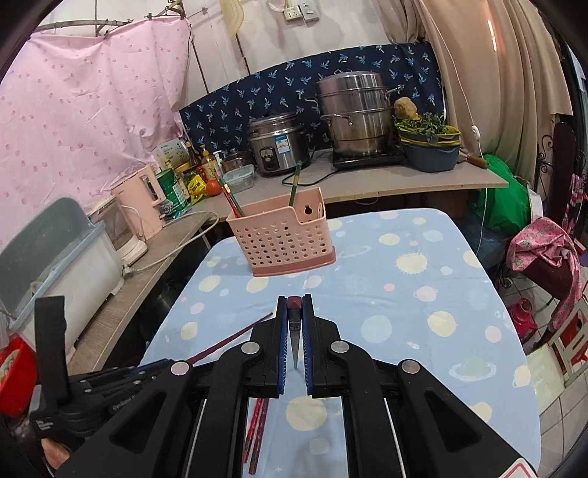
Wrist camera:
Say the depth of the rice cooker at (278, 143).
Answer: 86.9 cm
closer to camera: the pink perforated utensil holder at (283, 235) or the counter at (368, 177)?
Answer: the pink perforated utensil holder
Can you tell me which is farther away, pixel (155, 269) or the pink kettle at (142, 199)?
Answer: the pink kettle at (142, 199)
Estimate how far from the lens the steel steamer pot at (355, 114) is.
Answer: 67.2 cm
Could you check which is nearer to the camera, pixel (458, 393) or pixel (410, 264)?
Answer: pixel (458, 393)
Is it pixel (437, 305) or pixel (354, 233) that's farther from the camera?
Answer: pixel (354, 233)
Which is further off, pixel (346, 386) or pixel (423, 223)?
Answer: pixel (423, 223)
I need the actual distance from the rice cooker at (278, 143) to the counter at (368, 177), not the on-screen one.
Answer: 39.6 cm
